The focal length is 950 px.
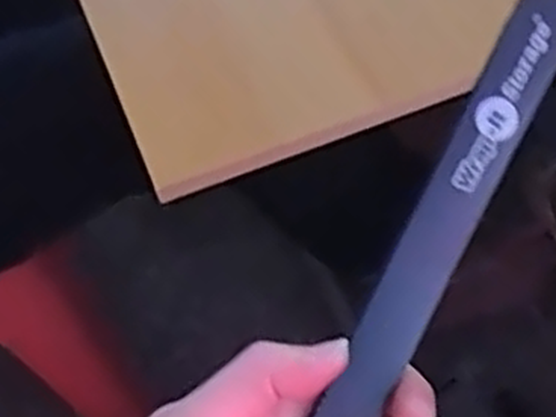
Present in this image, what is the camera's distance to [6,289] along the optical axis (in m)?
0.759

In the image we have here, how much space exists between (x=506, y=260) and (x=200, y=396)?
0.721m

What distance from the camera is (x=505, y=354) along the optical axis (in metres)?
0.987

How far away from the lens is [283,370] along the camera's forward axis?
28.7 cm

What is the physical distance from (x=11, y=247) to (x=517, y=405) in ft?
1.853

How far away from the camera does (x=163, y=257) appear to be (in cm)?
77.8

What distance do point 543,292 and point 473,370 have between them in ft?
0.372

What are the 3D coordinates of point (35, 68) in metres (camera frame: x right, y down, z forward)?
(-0.154, -0.089, 0.650)

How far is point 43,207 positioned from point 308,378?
45.0cm

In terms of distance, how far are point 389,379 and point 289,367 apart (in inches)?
1.29

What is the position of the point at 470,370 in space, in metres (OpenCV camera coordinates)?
(0.203, 0.171, 0.975)

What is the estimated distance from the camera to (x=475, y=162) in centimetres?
29.3

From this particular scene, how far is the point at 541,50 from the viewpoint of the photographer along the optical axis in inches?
11.53

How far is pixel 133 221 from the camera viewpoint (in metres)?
0.743

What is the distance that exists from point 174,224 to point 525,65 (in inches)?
19.46

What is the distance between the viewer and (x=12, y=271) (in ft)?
2.457

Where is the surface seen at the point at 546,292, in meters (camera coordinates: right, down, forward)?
(0.288, 0.090, 0.987)

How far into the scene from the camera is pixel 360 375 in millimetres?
293
